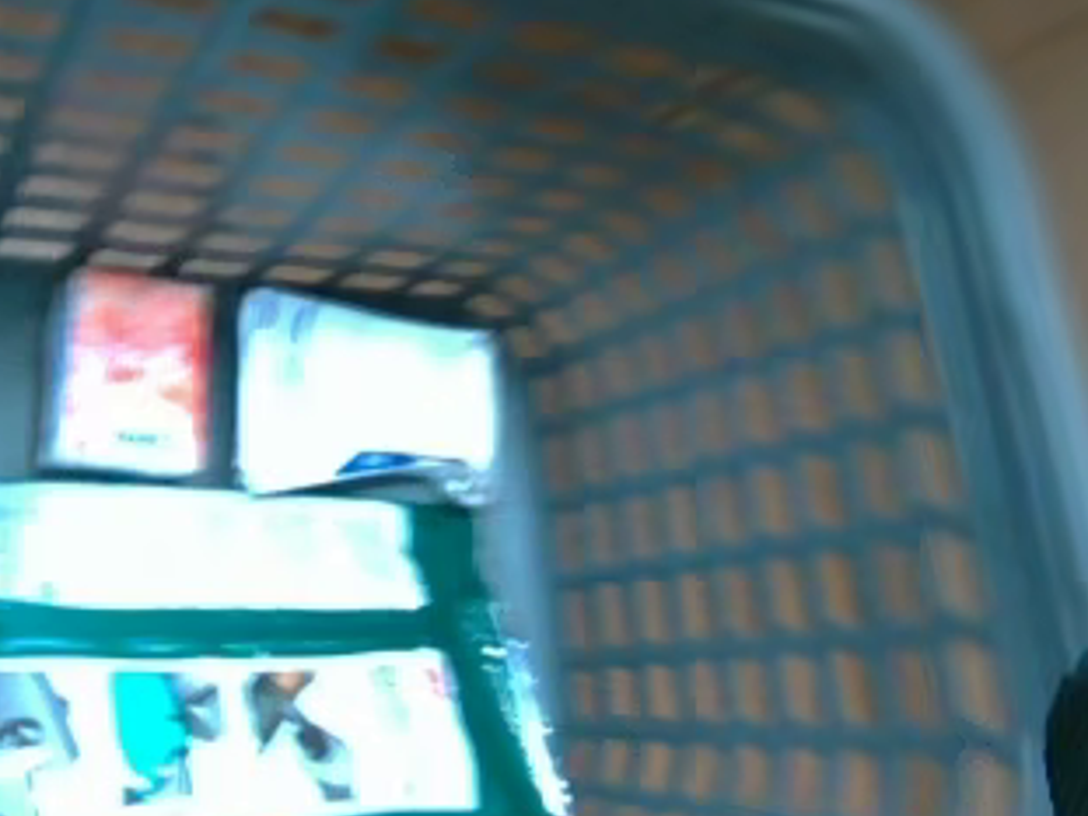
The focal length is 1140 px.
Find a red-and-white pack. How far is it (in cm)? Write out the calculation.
Pixel: (131, 369)
Edge pixels: (123, 471), (138, 279)
Size in pixels = sqrt((138 - 123)^2 + (471 - 279)^2) = 193 px
Actual size ≈ 7.6 cm
Depth = focal length * actual size / size in pixels = 1140 * 7.6 / 193 = 44.9 cm
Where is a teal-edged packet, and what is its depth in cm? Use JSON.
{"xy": [85, 632], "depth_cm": 37.9}
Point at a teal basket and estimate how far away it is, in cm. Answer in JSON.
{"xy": [890, 418], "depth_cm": 39.0}
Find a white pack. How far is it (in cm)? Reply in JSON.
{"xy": [369, 397], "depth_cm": 48.2}
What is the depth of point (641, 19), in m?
0.351
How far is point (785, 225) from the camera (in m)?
0.424
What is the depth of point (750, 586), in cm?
43.0
